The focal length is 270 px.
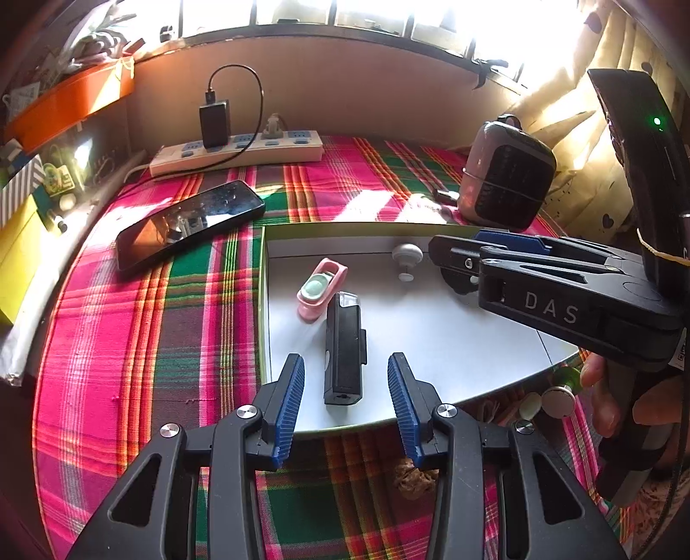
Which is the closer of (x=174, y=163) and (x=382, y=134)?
(x=174, y=163)

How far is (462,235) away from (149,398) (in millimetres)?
289

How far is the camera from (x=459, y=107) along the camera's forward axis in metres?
0.41

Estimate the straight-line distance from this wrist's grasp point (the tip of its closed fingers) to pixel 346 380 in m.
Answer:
0.01

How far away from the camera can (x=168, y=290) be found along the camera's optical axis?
7.17 inches

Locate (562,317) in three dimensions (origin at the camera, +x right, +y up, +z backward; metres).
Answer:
(0.069, -0.008, -0.063)

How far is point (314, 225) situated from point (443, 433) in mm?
166

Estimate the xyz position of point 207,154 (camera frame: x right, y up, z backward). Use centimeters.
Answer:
(-18.6, 18.7, -28.9)

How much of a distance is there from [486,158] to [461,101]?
1.009ft

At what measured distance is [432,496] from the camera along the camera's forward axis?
0.391 feet

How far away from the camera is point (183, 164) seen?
0.28 metres

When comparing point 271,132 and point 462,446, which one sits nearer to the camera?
point 462,446

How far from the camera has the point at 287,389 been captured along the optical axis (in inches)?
3.62

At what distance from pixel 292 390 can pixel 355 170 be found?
324mm

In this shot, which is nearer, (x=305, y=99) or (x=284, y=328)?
(x=284, y=328)

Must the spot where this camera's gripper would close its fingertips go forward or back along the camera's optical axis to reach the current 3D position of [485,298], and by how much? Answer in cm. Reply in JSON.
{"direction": "back", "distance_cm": 3.8}

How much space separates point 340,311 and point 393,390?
0.222 ft

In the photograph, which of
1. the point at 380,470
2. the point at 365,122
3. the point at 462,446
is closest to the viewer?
the point at 462,446

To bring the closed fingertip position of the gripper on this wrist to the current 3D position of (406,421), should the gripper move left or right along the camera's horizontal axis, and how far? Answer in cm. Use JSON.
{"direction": "right", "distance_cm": 2.1}

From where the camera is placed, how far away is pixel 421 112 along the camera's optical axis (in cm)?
42.2

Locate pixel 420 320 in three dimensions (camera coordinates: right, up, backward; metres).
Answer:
(0.057, -0.021, -0.196)

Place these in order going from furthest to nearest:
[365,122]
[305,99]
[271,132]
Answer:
1. [365,122]
2. [305,99]
3. [271,132]

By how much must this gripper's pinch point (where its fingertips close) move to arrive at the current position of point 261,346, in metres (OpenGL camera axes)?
(-0.043, 0.007, 0.000)

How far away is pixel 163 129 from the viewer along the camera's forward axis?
1.149 feet

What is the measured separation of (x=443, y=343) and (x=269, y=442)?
152 millimetres

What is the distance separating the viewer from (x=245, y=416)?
0.243 ft

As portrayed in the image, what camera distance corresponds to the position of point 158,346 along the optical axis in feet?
0.51
